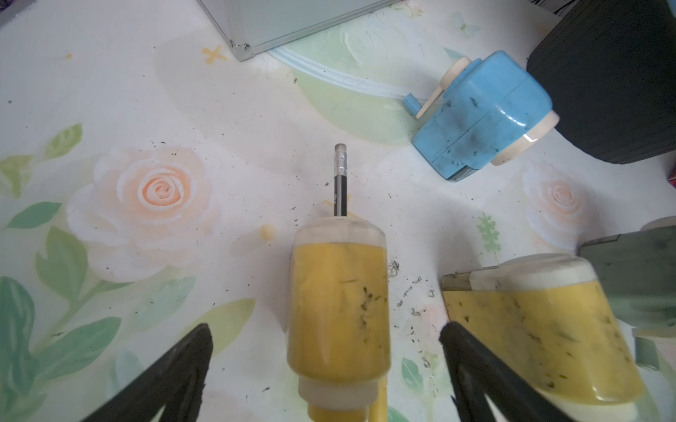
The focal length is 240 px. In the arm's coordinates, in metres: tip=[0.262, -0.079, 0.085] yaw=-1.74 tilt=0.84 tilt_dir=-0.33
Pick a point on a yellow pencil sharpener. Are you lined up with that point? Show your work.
Yellow pencil sharpener: at (338, 310)
Where the gripper would land if lowered vertically: (330, 338)
Gap right in the image ≈ 0.002 m
Gap up in the image ≈ 0.010 m
Image right, in the arm's axes = (cos(yaw), sin(yaw)) = (cos(-1.74), sin(-1.74)) = (-0.168, -0.986)
Image up, in the arm's axes = (-sin(yaw), cos(yaw)) = (0.986, -0.168)
Move = gap right × image right + gap up × image up = 0.002 × (-0.168, -0.986) + 0.010 × (0.986, -0.168) = (0.010, -0.004) m
Target = tip + move = (0.262, -0.079) + (0.010, -0.004) = (0.272, -0.083) m
Distance to move = √(0.010² + (-0.004)²) = 0.011 m
Lined up (within 0.02 m)? 0.011 < 0.02, so yes
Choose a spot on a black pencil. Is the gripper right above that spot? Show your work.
Black pencil: at (340, 182)
Where the gripper would land if lowered vertically: (330, 338)
Gap right in the image ≈ 0.008 m
Gap up in the image ≈ 0.072 m
Image right, in the arm's axes = (cos(yaw), sin(yaw)) = (cos(-1.74), sin(-1.74)) = (-0.168, -0.986)
Image up, in the arm's axes = (-sin(yaw), cos(yaw)) = (0.986, -0.168)
Move = gap right × image right + gap up × image up = 0.008 × (-0.168, -0.986) + 0.072 × (0.986, -0.168) = (0.070, -0.020) m
Target = tip + move = (0.262, -0.079) + (0.070, -0.020) = (0.332, -0.099) m
Distance to move = √(0.070² + (-0.020)²) = 0.073 m
Lined up (within 0.02 m)? 0.073 ≥ 0.02, so no
